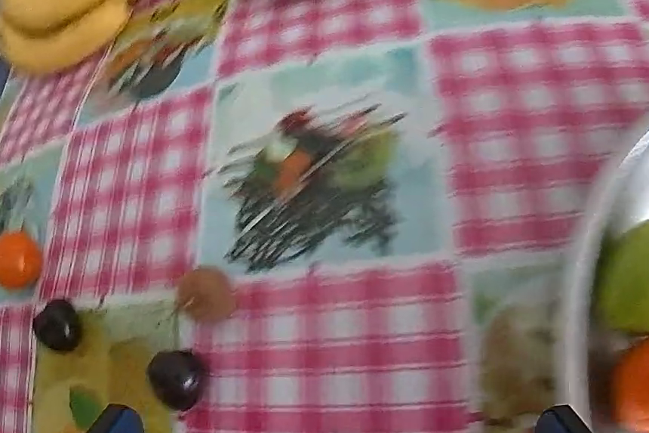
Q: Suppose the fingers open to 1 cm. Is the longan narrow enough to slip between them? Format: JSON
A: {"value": false}
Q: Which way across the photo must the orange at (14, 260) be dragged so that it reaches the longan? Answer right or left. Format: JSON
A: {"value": "right"}
